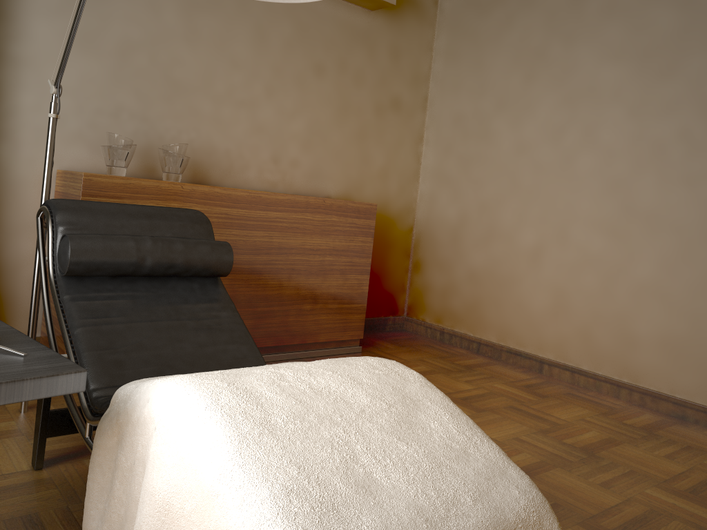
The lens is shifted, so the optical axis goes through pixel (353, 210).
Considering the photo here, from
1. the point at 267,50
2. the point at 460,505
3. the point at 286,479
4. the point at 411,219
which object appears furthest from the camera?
the point at 411,219

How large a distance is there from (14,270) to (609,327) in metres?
3.02

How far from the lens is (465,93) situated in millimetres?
4207

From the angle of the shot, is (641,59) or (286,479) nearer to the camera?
(286,479)

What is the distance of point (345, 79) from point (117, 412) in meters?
2.96

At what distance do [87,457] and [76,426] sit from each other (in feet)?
1.32

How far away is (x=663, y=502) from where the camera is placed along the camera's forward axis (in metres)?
2.05

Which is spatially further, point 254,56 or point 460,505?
point 254,56

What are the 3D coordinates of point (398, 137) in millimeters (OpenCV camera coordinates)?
(319, -512, 4306)

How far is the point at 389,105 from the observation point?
4224 millimetres

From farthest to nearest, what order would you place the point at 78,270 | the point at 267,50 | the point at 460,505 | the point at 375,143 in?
1. the point at 375,143
2. the point at 267,50
3. the point at 78,270
4. the point at 460,505

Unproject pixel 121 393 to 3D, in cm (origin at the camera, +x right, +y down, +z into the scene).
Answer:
(-53, 42, 139)

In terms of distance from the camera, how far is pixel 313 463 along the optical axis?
1.04 meters

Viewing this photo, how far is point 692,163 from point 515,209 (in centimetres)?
106

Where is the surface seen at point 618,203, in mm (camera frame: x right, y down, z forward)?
(1443, -38, 3323)

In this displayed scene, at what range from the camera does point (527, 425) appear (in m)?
2.67

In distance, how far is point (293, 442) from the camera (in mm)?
1070

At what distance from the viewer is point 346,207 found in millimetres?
3480

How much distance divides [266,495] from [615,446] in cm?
207

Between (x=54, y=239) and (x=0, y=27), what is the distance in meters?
1.31

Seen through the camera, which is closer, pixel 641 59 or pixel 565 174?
pixel 641 59

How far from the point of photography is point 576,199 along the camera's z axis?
3.51m

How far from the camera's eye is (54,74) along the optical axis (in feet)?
9.39
